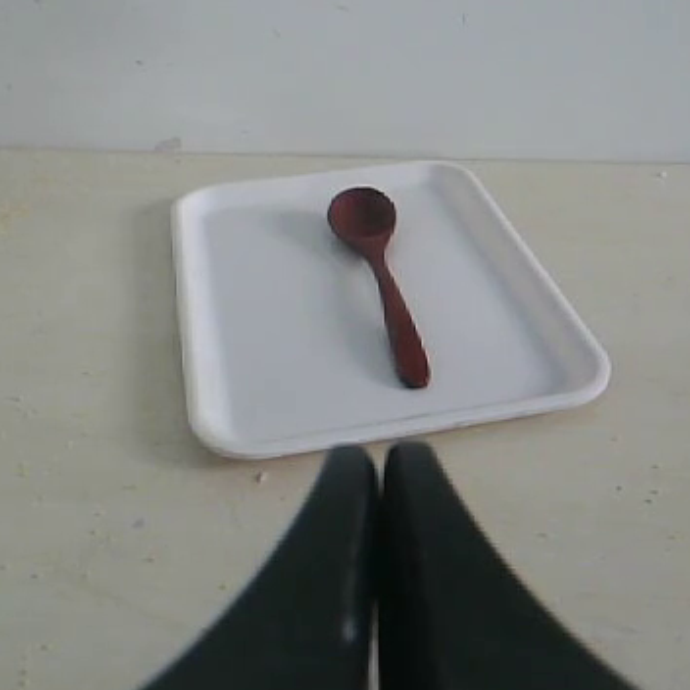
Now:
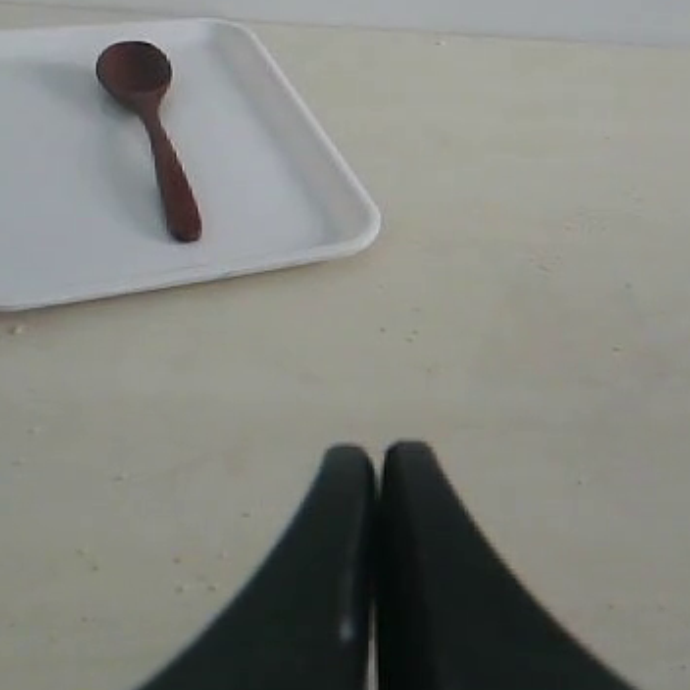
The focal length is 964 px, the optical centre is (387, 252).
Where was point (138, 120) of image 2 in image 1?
[366, 265]
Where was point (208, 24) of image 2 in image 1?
[429, 166]
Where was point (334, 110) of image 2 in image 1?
[555, 249]
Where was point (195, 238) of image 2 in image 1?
[423, 385]
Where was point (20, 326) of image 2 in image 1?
[264, 474]
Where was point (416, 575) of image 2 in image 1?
on the gripper
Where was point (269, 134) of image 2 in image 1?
[492, 275]
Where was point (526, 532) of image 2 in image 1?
out of view
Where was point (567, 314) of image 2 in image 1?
out of view
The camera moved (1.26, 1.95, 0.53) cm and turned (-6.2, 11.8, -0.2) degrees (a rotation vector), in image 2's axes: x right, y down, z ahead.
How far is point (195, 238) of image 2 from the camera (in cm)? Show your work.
Match in image 1: (423, 385)
Lens distortion: small
Corrected for the turn = (423, 385) rotated by (6.2, -11.8, 0.2) degrees = (223, 280)
Shift in y = 280 − 238 = 42 px
Pixels from centre = 280 − 252 = 28 px
Depth = (focal length × move down − pixels from centre × move ahead) / shift = (964 × 1.95 − 28 × 0.53) / 42 = (1879.8 − 14.84) / 42 = 1864.96 / 42 = 44.4 cm
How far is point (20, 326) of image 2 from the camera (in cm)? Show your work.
Match in image 1: (264, 474)
Lens distortion: small
Corrected for the turn = (264, 474) rotated by (6.2, -11.8, 0.2) degrees = (57, 373)
Shift in y = 373 − 326 = 47 px
Pixels from centre = 373 − 252 = 121 px
Depth = (focal length × move down − pixels from centre × move ahead) / shift = (964 × 1.95 − 121 × 0.53) / 47 = (1879.8 − 64.13) / 47 = 1815.67 / 47 = 38.6 cm
